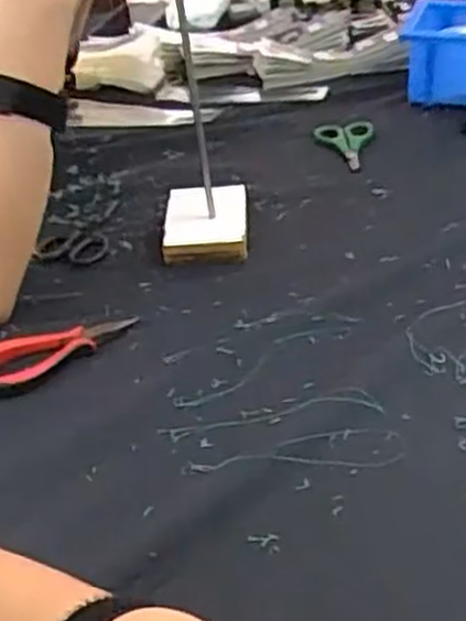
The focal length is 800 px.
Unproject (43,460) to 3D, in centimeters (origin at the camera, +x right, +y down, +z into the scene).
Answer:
(-11.9, 9.5, 50.3)

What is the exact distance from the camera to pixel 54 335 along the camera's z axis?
599mm

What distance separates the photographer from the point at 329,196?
0.770m

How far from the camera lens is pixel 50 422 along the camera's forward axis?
0.536m

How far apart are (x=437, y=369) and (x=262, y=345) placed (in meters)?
0.127

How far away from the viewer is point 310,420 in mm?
512

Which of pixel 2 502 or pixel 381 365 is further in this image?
pixel 381 365

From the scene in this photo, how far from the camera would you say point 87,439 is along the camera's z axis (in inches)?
20.40

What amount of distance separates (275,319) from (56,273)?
0.198 m

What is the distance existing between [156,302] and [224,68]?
18.52 inches

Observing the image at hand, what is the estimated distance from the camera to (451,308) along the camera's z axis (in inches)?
23.42

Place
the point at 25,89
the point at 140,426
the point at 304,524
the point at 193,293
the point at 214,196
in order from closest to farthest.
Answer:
the point at 304,524, the point at 140,426, the point at 25,89, the point at 193,293, the point at 214,196

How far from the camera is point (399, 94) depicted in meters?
0.933

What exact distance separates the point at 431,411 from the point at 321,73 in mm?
576

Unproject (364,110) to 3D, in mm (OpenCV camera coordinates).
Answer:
(147, -218, 921)

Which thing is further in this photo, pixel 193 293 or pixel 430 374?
pixel 193 293

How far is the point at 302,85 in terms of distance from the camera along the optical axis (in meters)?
0.959

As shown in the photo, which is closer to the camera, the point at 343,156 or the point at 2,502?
the point at 2,502

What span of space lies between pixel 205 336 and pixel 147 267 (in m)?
0.112

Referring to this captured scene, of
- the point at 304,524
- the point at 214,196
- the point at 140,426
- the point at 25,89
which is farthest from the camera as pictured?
the point at 214,196

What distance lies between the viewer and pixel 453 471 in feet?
1.539

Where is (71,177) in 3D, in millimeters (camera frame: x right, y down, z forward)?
(-158, -127, 826)

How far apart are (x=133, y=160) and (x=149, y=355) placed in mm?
310
